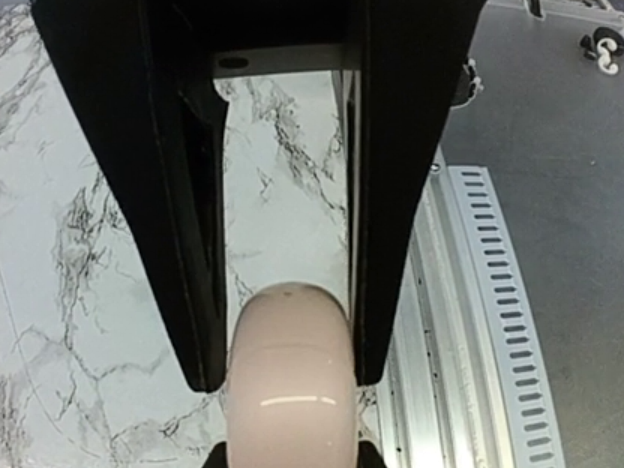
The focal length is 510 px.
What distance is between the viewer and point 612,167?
0.445 meters

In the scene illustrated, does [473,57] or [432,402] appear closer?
[432,402]

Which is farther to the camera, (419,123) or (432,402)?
(432,402)

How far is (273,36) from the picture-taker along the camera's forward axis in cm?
11.1

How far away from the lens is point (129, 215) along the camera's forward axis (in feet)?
0.261

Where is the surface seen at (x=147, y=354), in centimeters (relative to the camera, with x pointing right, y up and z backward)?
(-10.6, -7.9, -31.2)

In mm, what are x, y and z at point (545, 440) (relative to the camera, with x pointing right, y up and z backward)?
(159, -142, -303)

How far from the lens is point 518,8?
0.583m

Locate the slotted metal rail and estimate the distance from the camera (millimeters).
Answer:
[476, 327], 345 millimeters

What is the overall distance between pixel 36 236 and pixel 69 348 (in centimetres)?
9.9

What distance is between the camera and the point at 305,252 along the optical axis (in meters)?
0.362

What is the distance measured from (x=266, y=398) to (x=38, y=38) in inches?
21.85

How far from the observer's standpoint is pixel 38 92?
430 millimetres

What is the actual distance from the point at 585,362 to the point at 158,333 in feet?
1.010

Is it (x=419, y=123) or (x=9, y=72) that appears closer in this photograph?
(x=419, y=123)

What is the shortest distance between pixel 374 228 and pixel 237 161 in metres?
0.333

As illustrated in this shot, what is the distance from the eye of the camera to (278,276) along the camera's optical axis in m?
0.350

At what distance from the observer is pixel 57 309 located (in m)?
0.320
